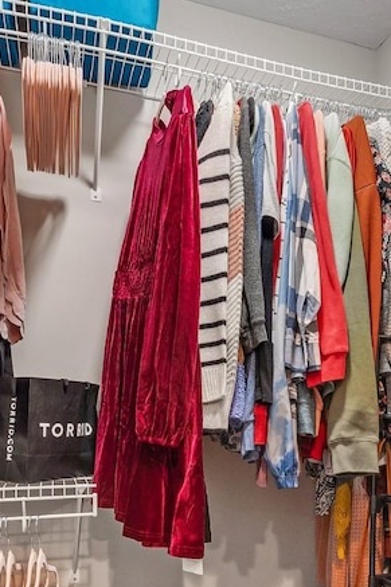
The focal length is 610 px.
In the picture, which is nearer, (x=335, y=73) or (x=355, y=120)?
(x=355, y=120)

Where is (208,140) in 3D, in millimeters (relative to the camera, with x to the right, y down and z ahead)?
(38, -337, 1519)

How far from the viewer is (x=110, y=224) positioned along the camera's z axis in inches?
76.0

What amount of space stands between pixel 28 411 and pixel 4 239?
43cm

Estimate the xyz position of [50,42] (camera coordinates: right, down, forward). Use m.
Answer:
(-0.33, -0.57, 1.65)

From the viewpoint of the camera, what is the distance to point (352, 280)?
149 centimetres

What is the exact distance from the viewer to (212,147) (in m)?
1.50

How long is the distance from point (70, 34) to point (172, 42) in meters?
0.40

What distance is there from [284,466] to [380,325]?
1.44 ft

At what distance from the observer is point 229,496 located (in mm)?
1859

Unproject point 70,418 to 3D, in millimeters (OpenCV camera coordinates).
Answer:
(-329, 336, 1624)

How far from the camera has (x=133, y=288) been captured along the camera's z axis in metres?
1.58

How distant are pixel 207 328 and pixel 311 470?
23.5 inches

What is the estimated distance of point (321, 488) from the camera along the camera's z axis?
1658 millimetres

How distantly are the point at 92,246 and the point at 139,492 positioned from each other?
31.4 inches

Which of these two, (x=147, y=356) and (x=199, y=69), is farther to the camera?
(x=199, y=69)

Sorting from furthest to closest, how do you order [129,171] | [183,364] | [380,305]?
[129,171]
[380,305]
[183,364]

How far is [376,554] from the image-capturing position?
142 cm

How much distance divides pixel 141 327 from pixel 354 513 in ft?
2.49

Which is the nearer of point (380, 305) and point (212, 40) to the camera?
point (380, 305)

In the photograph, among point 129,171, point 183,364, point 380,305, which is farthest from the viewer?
point 129,171

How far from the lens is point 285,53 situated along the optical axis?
7.24ft

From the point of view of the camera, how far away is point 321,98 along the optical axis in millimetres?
2113
